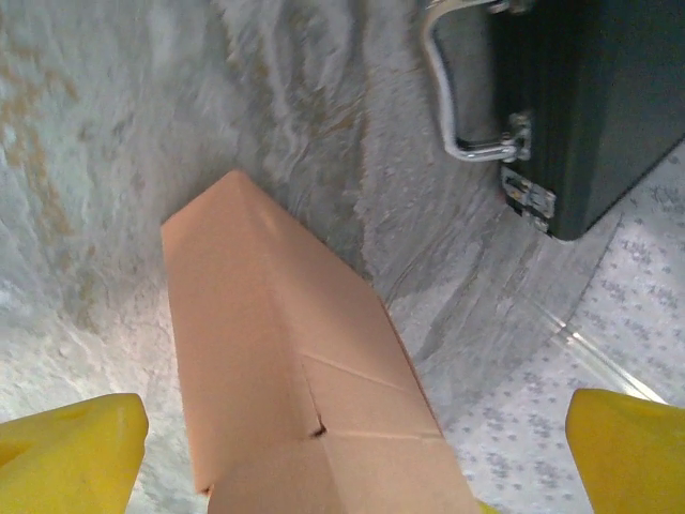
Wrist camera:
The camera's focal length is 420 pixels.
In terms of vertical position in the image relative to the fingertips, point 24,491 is further down.
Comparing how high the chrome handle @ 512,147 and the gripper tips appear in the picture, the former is higher.
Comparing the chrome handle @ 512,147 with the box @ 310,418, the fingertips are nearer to the box.
